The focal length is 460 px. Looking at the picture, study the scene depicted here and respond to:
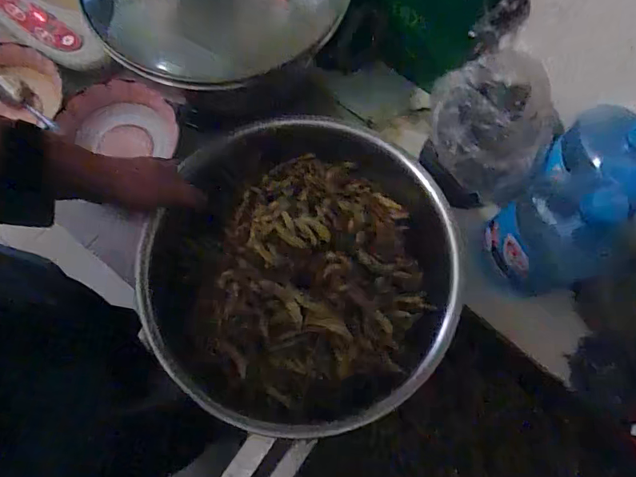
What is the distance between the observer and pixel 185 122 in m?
0.629

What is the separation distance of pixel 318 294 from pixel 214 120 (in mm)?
307

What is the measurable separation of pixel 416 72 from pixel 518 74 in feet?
0.708

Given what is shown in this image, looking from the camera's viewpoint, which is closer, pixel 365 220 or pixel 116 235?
pixel 365 220

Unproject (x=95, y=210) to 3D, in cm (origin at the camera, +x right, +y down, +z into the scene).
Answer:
(-27.5, -3.5, 56.4)

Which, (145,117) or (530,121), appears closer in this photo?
(530,121)

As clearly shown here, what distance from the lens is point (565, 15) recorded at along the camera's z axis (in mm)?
457

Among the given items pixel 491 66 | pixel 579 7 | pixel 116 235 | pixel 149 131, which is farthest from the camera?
pixel 149 131

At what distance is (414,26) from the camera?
2.003ft

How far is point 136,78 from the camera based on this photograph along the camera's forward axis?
0.616 m

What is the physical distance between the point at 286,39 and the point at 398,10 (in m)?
0.149

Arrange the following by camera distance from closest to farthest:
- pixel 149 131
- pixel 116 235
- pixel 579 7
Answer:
1. pixel 579 7
2. pixel 116 235
3. pixel 149 131

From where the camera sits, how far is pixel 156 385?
1.939 ft

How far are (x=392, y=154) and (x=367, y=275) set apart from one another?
0.152 m

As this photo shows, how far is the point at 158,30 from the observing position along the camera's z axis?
64.2 centimetres

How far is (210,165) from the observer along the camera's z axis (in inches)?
21.27

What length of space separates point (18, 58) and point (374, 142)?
50.7cm

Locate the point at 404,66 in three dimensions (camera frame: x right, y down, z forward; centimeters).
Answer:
(13.2, -26.2, 69.7)

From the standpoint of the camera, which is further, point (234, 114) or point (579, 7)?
point (234, 114)

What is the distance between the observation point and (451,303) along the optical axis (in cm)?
48.2

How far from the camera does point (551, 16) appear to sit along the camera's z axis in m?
0.466

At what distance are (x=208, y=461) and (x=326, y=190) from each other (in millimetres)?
369

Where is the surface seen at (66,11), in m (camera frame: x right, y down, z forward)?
(-0.350, -0.316, 0.637)
